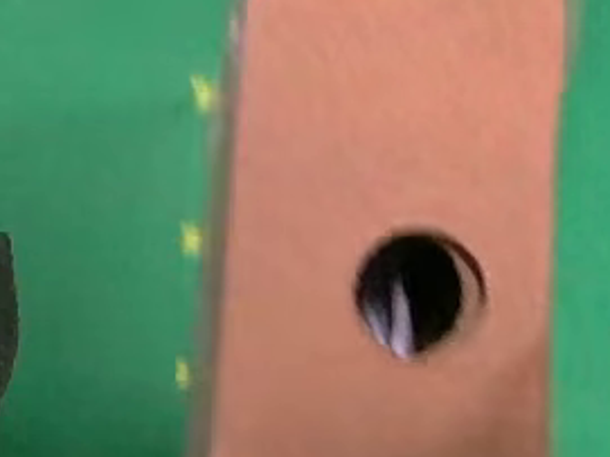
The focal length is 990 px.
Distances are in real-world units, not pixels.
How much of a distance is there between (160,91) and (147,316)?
93mm

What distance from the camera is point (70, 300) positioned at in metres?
0.395

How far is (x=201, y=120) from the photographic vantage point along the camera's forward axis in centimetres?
40.6

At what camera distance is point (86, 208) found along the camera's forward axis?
0.400 m

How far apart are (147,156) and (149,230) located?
0.031 m

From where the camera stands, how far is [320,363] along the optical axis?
0.141 meters

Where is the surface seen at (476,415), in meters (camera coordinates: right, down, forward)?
(0.024, 0.027, 0.142)

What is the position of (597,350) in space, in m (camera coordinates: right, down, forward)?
(0.117, 0.049, 0.398)

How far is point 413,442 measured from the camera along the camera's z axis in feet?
0.463

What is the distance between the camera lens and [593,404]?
0.395 m

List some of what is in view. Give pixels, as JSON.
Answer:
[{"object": "box", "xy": [401, 66]}]

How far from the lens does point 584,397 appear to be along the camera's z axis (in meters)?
0.396

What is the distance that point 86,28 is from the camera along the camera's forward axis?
0.408 meters
